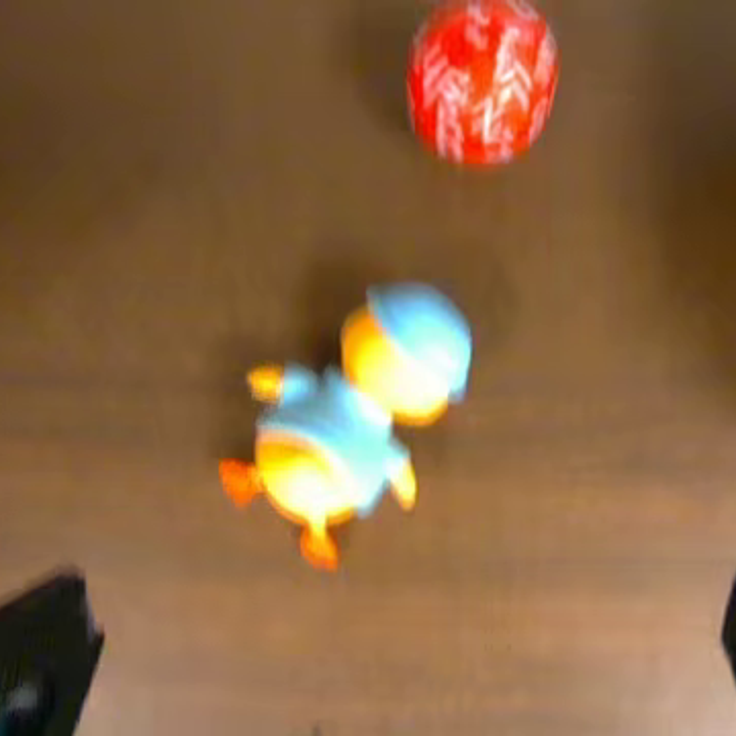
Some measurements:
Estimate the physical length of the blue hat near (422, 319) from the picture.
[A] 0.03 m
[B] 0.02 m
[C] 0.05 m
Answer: [C] 0.05 m
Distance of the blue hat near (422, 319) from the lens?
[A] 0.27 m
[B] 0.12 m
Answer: [A] 0.27 m
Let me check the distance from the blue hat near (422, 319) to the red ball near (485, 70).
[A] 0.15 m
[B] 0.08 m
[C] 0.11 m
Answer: [C] 0.11 m
